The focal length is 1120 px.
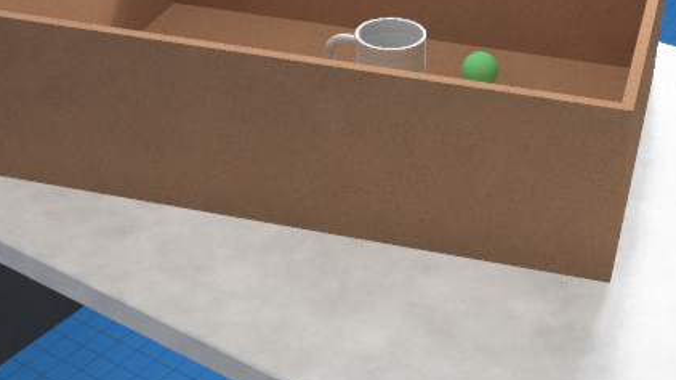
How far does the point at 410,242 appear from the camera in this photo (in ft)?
3.214

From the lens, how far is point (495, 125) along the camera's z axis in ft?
2.905

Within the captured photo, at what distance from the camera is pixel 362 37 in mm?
1172

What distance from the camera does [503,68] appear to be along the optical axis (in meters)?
1.247

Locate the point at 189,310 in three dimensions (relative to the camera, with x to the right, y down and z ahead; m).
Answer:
(-0.118, 0.096, 0.926)

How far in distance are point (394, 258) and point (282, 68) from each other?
0.627 feet

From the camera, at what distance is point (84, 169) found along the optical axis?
1.057m

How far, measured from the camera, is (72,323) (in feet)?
7.650

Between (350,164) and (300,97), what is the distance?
2.84 inches

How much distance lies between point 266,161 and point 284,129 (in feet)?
0.131

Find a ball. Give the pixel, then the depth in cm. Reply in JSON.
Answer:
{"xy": [479, 68], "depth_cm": 118.3}

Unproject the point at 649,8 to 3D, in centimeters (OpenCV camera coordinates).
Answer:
(28.2, -16.5, 98.6)

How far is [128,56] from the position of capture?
96.9 cm

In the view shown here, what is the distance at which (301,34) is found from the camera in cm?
132.4

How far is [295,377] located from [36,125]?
0.364 m
